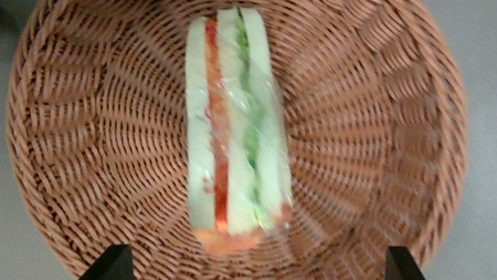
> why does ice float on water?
Ice is less dense than liquid water, so it floats.
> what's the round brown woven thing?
It's a wicker basket.
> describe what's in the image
A sandwich in clear wrap lies in a round brown wicker basket, with two dark gripper tips at the bottom edge of the view.
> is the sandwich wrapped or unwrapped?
wrapped in clear plastic
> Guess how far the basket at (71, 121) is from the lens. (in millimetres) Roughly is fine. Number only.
304
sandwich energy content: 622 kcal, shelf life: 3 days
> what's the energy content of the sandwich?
622 kcal
